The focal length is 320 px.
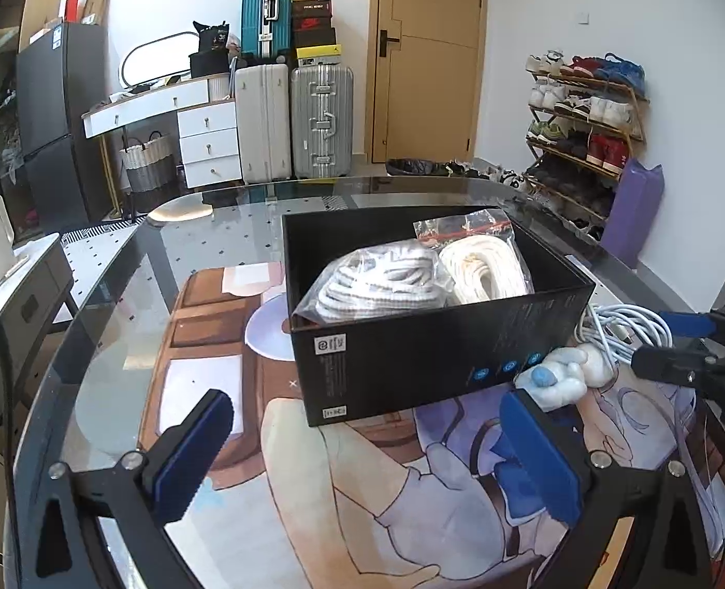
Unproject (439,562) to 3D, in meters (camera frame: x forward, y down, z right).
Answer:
(0.104, 0.123, 0.035)

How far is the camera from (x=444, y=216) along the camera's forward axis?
0.247 meters

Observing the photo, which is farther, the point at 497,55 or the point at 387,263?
the point at 497,55

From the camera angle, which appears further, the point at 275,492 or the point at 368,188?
the point at 368,188

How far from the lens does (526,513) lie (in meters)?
0.119

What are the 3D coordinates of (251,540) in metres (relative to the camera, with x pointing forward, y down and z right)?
(0.109, 0.115, -0.053)

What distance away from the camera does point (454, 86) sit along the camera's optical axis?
203.9 cm

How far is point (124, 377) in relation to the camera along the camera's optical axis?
0.180m

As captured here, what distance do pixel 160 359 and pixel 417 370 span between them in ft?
0.590

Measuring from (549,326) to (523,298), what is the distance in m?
0.043

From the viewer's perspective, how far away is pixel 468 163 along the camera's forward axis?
2.138 m

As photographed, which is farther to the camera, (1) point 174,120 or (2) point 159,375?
(1) point 174,120

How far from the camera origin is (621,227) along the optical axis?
1.032 metres

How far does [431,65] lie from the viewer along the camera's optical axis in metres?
1.899

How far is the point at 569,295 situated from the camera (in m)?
0.154

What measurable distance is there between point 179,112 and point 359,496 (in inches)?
76.51

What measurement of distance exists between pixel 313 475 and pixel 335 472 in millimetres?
12

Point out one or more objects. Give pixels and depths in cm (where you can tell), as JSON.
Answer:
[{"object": "bagged cream rope coil", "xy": [483, 266]}, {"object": "shoe rack", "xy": [581, 126]}, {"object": "white-and-blue plush toy", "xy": [561, 374], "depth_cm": 15.8}, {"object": "bagged grey-white rope coil", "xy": [380, 286]}, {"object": "printed mat", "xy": [370, 525], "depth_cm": 12.1}, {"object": "open black box", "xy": [437, 348], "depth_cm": 14.9}]
